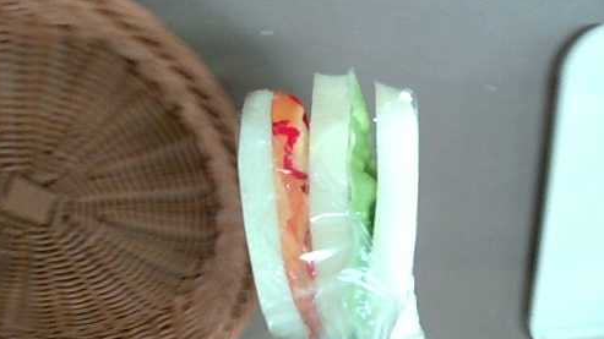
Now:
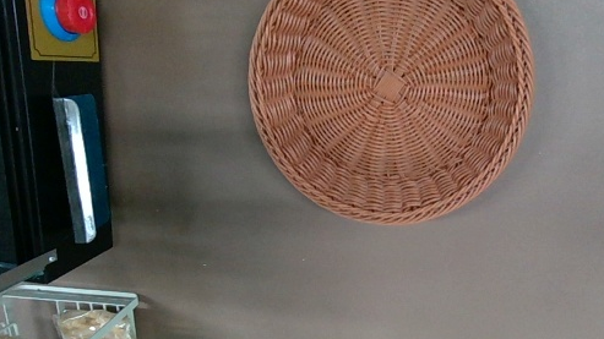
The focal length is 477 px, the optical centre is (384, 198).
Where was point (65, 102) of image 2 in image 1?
out of view
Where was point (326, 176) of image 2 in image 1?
out of view
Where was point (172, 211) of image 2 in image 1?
out of view
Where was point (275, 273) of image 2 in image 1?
out of view
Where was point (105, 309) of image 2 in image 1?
out of view
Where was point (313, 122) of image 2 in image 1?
out of view
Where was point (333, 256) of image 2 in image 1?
out of view
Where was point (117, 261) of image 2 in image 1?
out of view
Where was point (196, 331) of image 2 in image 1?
out of view
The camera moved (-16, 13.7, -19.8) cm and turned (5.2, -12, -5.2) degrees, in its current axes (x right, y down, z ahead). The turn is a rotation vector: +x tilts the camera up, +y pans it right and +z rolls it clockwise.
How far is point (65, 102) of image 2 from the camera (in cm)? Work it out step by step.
In image 1: out of view, so can't triangulate
Depth by eye ≈ 46.2 cm
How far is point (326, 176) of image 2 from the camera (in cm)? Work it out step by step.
In image 1: out of view, so can't triangulate
Depth by eye ≈ 54.9 cm
